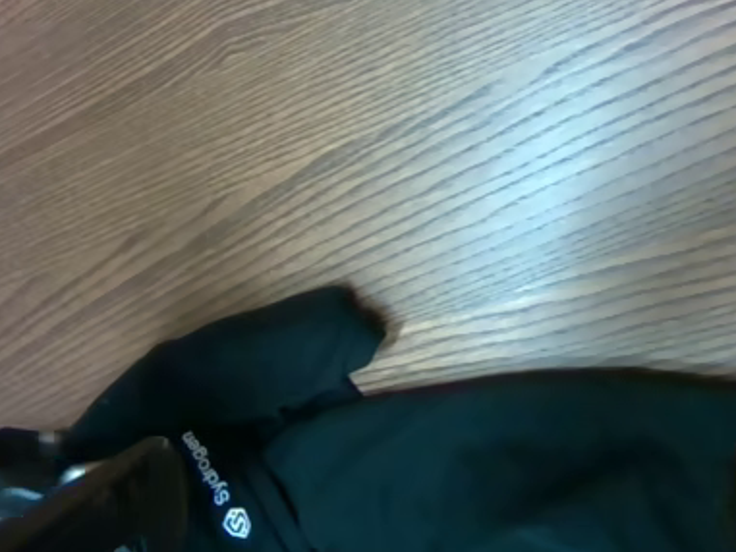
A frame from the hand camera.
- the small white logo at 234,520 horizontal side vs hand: left
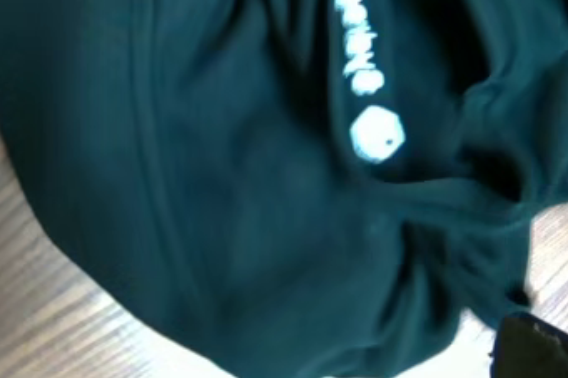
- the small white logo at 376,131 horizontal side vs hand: right
